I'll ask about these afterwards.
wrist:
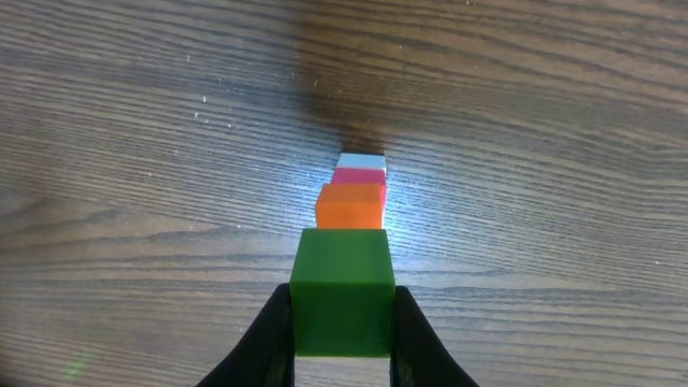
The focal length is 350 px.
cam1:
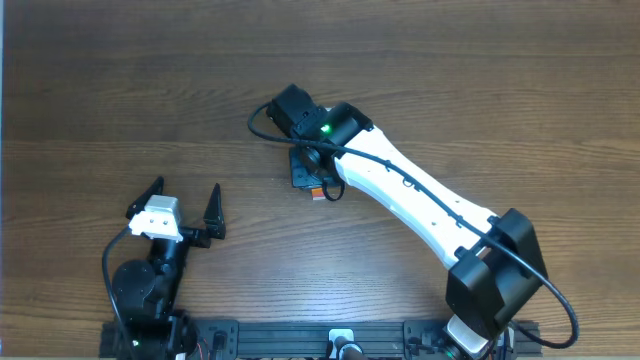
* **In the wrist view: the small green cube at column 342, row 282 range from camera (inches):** 3
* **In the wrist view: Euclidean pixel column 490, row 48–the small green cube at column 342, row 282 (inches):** 6
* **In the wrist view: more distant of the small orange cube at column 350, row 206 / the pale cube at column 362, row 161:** pale cube
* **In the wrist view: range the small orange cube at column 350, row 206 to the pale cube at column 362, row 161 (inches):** 2
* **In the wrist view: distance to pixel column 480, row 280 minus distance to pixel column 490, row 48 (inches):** 2
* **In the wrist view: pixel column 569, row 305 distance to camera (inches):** 9
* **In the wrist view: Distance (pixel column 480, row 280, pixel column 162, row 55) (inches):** 9
